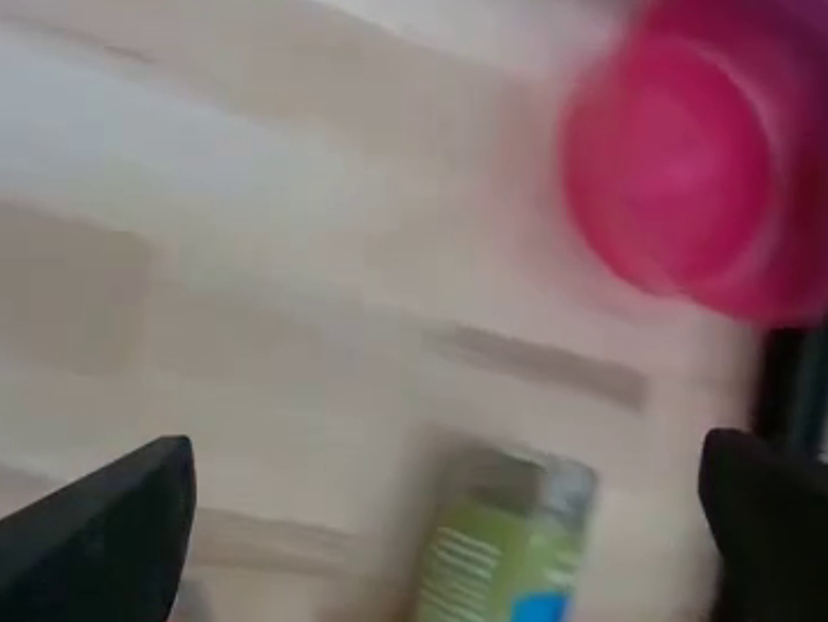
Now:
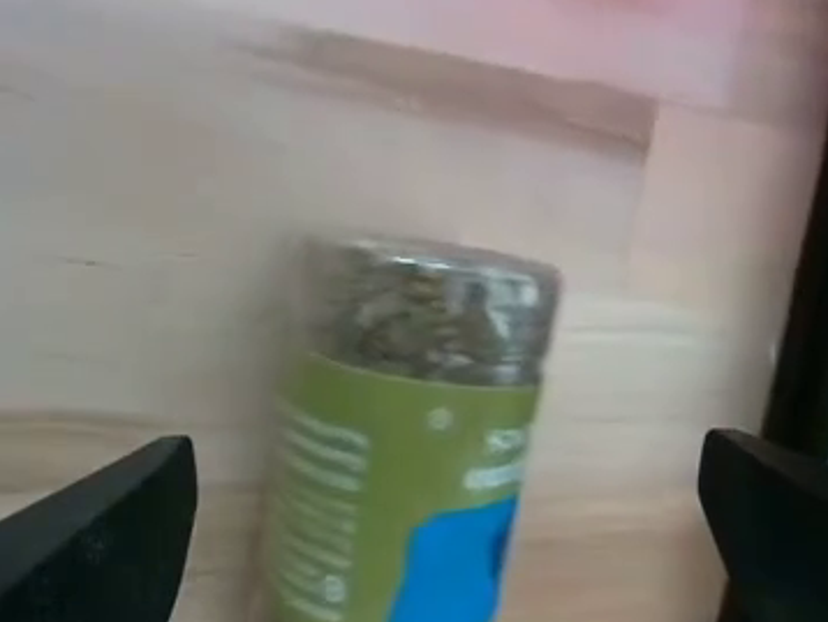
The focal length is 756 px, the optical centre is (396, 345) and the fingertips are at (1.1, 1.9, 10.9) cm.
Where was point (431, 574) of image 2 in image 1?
out of view
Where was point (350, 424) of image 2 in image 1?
[487, 540]
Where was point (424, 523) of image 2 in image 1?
[522, 598]
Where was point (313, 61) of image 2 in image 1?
[464, 342]
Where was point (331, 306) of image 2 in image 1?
[484, 478]
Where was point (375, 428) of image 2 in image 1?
[501, 543]
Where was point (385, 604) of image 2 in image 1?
out of view
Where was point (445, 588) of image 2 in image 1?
out of view
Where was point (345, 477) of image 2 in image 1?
[482, 570]
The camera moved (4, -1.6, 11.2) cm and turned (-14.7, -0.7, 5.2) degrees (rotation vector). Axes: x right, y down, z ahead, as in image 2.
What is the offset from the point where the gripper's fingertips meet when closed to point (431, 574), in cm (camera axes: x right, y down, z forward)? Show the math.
Match in image 1: out of view, so can't triangulate
Estimated depth ≈ 12.2 cm
Right of the camera = (x − centre x) × depth ÷ focal length = (431 − 396) × 12.2 ÷ 756 = 0.6 cm
Down from the camera = (y − centre y) × depth ÷ focal length = (574 − 345) × 12.2 ÷ 756 = 3.7 cm
From the fingertips = (right, down, depth) − fingertips = (0.6, 3.7, 12.2) − (1.1, 1.9, 10.9) = (-0.5, 1.8, 1.3) cm
If I closed now, would that point be between the fingertips? no
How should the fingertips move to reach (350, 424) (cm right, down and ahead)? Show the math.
Match in image 1: (487, 540)
Lens distortion: small
Corrected for the turn = (487, 540) rotated by (14.7, 0.7, -5.2) degrees = (502, 333)
Parallax in x = 502 − 350 = 152 px
Pixels from centre = 502 − 396 = 106 px
Depth = (focal length × move right − pixels from centre × move ahead) ÷ parallax = (756 × 4 − 106 × 11.2) ÷ 152 = (3024 − 1187.2) ÷ 152 = 1836.8 ÷ 152 = 12.1 cm
Right of the camera = (x − centre x) × depth ÷ focal length = (350 − 396) × 12.1 ÷ 756 = -0.7 cm
Down from the camera = (y − centre y) × depth ÷ focal length = (424 − 345) × 12.1 ÷ 756 = 1.3 cm
From the fingertips = (right, down, depth) − fingertips = (-0.7, 1.3, 12.1) − (1.1, 1.9, 10.9) = (-1.8, -0.6, 1.2) cm
If I closed now, would that point be between the fingertips? maybe
